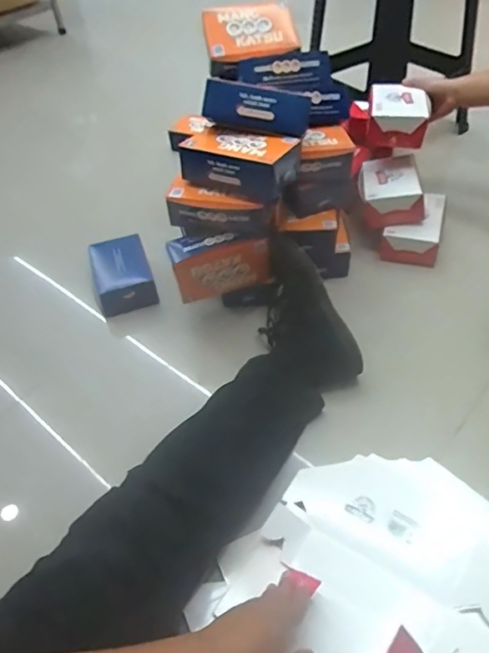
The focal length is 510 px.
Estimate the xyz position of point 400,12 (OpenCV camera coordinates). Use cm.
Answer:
(35.7, -72.0, 117.7)

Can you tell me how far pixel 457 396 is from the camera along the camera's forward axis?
2.749ft

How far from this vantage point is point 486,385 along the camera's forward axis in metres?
0.843

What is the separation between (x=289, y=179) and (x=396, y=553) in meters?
0.578

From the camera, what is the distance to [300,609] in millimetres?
566

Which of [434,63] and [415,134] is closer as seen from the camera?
[415,134]

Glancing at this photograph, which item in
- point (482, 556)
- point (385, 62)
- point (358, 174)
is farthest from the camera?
point (385, 62)

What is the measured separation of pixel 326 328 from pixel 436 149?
95.7 centimetres

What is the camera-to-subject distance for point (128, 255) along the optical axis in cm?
105.0

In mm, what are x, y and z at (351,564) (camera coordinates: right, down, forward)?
(135, 300, 648)

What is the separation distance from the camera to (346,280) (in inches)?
41.63

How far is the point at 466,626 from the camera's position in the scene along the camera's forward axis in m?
0.584

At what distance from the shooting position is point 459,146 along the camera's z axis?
1.501 metres

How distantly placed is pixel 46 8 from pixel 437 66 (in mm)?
1699

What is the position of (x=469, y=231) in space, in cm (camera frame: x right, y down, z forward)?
(49.3, -20.8, 112.6)

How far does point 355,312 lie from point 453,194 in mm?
804

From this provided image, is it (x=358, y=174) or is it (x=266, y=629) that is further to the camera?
(x=358, y=174)

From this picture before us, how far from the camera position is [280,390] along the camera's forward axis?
0.812 metres

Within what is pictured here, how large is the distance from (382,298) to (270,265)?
0.829 ft

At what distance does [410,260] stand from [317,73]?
0.406 meters

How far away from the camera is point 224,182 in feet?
2.771

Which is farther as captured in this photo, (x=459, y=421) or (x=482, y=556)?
(x=459, y=421)

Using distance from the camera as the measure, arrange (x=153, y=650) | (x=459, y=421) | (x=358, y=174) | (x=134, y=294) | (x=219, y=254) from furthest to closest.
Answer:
(x=358, y=174) → (x=134, y=294) → (x=219, y=254) → (x=459, y=421) → (x=153, y=650)
